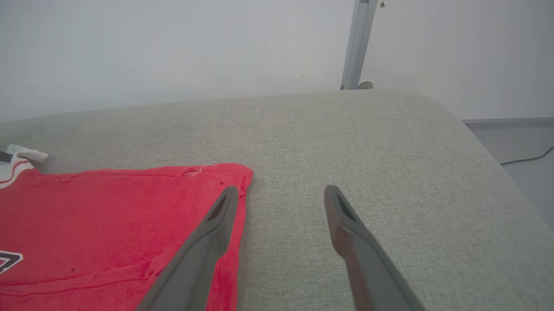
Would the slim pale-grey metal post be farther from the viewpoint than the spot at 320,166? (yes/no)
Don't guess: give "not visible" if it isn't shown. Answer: yes
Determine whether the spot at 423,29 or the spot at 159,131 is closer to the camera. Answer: the spot at 159,131
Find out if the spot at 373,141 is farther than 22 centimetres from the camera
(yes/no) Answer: yes
